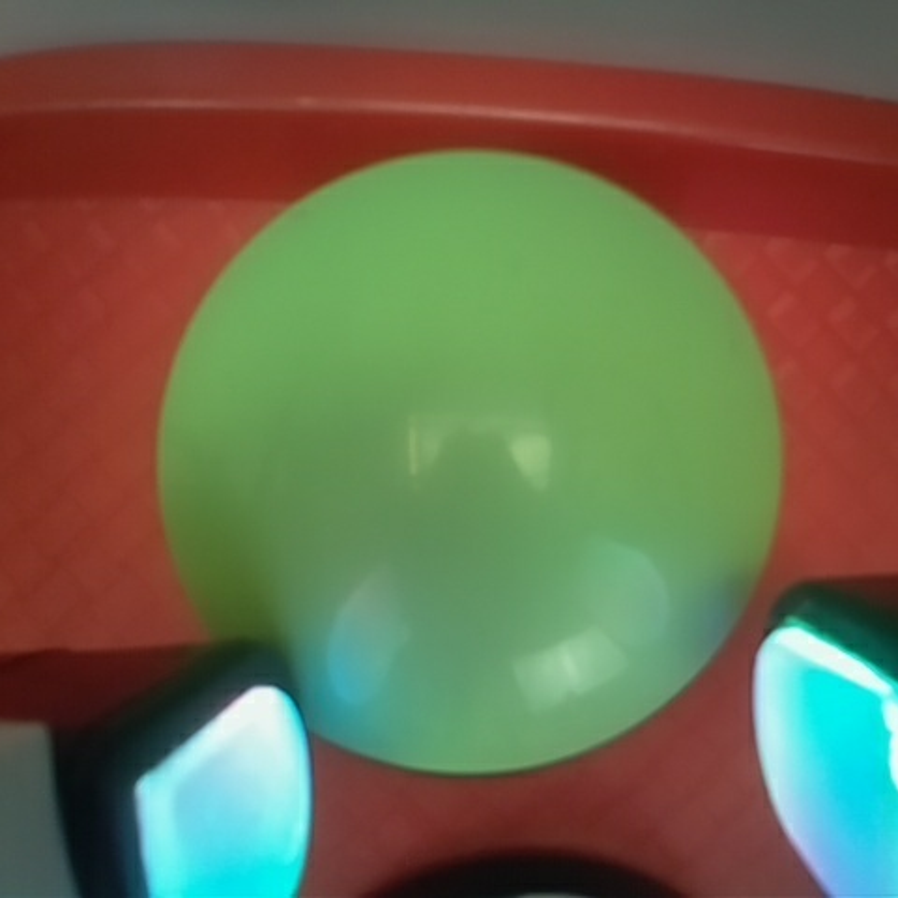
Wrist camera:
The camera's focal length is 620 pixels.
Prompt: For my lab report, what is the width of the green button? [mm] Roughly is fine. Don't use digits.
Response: Sixty-nine millimetres.

